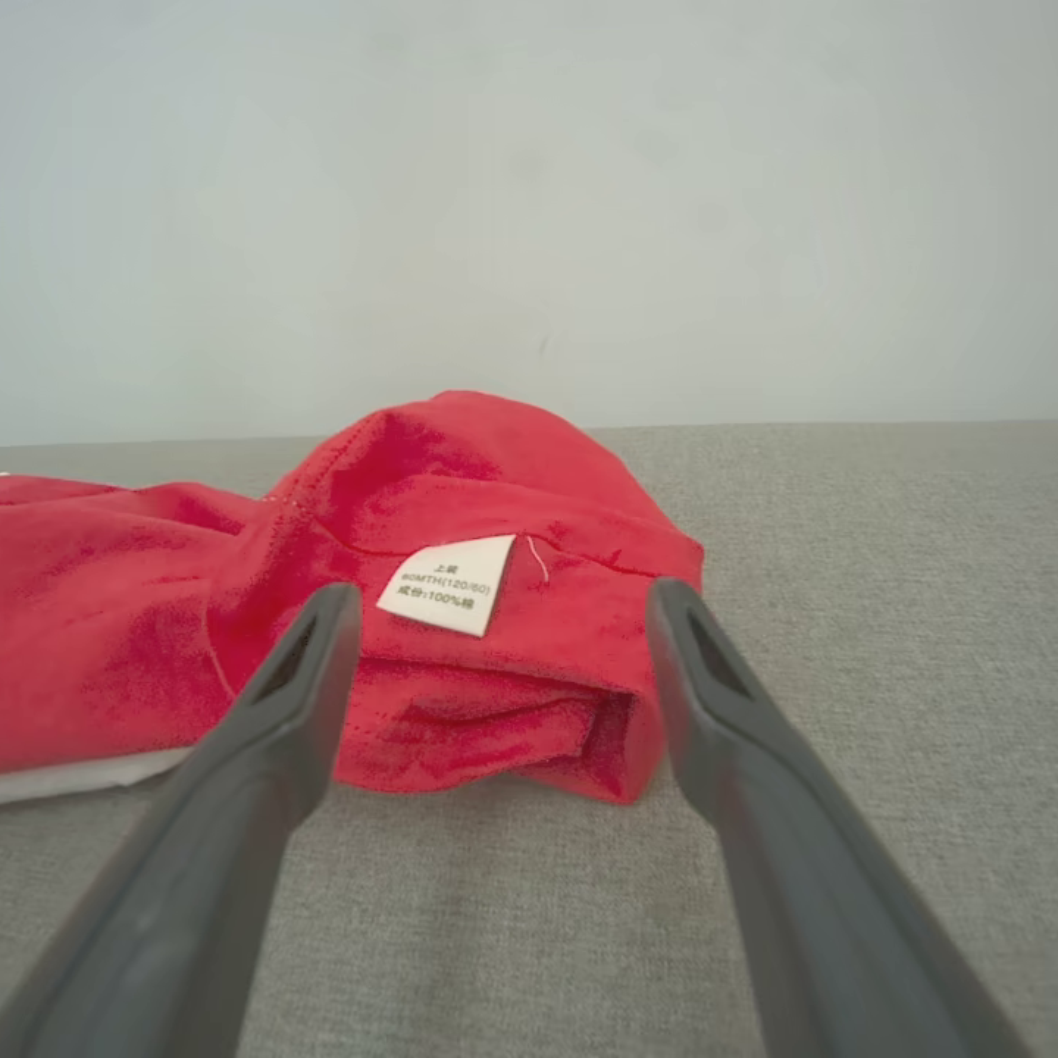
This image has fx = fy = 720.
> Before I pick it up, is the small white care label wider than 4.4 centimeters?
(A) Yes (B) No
(B) No
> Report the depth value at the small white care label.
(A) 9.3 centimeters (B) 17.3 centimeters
(B) 17.3 centimeters
